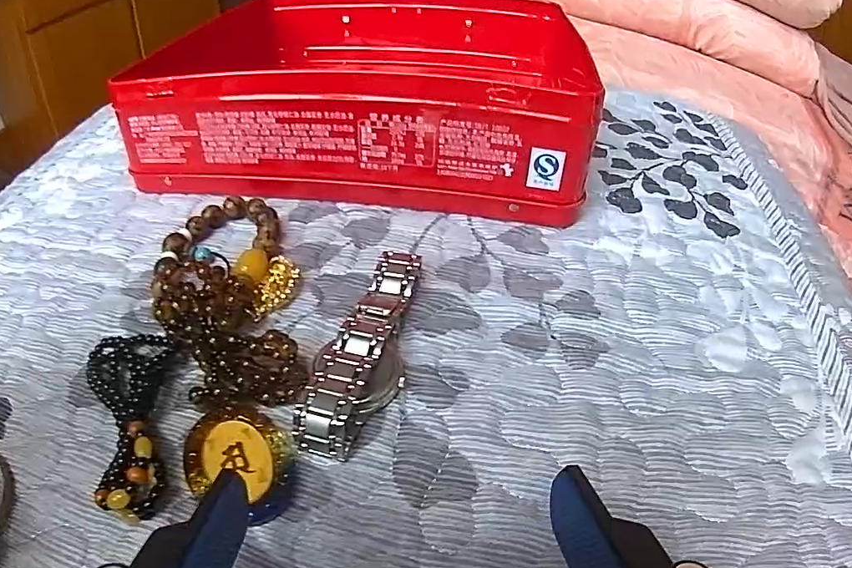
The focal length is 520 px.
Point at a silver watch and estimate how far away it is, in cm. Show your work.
Position in the image: (355, 382)
Edge pixels: (335, 337), (402, 380)
Size in pixels = sqrt((402 - 335)^2 + (380 - 337)^2) = 80 px
Physical size ≈ 2.6 cm
Depth = focal length * physical size / size in pixels = 520 * 2.6 / 80 = 16.9 cm
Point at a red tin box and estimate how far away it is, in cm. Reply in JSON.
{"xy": [462, 103], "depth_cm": 19.2}
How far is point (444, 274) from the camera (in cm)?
20.6
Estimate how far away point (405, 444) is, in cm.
15.4
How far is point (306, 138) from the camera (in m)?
0.217
